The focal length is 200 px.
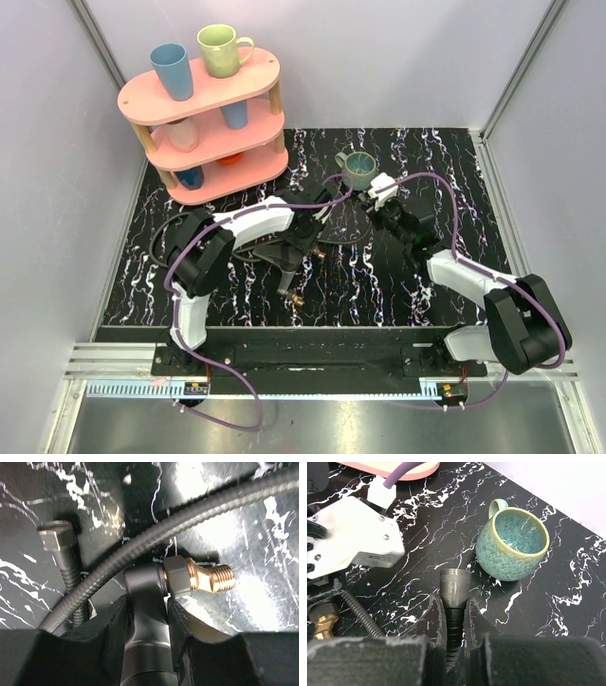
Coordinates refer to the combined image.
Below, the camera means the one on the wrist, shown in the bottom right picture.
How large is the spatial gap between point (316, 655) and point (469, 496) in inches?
17.41

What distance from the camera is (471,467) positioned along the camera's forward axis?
0.485 m

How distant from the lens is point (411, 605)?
0.295m

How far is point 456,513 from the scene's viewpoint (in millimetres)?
401

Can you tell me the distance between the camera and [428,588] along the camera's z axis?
313 millimetres

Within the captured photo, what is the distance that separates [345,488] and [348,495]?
0.018 m

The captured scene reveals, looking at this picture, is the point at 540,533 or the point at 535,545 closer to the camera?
the point at 540,533

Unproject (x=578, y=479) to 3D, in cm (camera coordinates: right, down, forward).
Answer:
(25.6, -19.8, 41.1)

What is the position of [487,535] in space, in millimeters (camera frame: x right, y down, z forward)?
(45, -56, 294)

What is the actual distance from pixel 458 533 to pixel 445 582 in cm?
26.1

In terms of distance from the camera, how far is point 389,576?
12.19 inches

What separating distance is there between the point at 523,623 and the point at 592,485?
327mm

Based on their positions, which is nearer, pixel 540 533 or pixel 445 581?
pixel 445 581

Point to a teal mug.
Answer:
(512,546)

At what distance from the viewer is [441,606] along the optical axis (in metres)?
0.119

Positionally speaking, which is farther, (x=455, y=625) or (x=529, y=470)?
(x=529, y=470)

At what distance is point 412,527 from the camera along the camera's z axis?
0.363 meters

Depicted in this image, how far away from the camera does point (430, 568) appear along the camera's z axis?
0.331 meters
